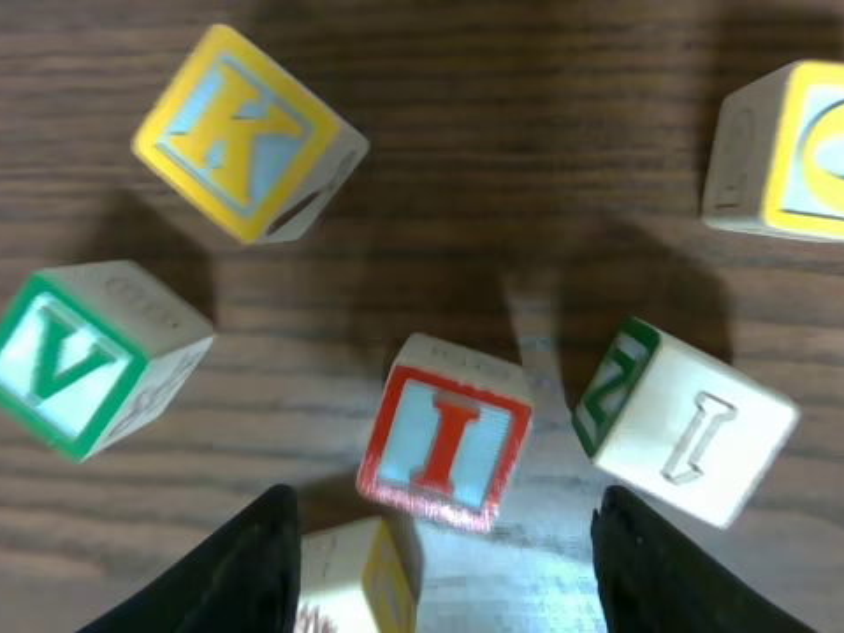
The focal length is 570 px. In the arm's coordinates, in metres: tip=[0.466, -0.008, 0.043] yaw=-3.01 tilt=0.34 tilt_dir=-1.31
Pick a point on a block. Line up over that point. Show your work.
Block: at (834, 132)
Where the gripper would land: (442, 473)
Offset right in the picture ~ 0.070 m
Offset up in the picture ~ 0.065 m
Picture right, in the arm's axes = (cos(yaw), sin(yaw)) = (cos(-3.01), sin(-3.01)) = (-0.991, -0.131)
Picture up, in the arm's axes = (-sin(yaw), cos(yaw)) = (0.131, -0.991)
Move = offset right * picture right + offset up * picture up = 0.070 * (-0.991, -0.131) + 0.065 * (0.131, -0.991) = (-0.061, -0.074) m
Goal = tip + move = (0.466, -0.008) + (-0.061, -0.074) = (0.405, -0.082) m
Distance to move = sqrt((-0.061)**2 + (-0.074)**2) = 0.096 m
Already lined up (within 0.02 m)? 0.096 >= 0.02, so no
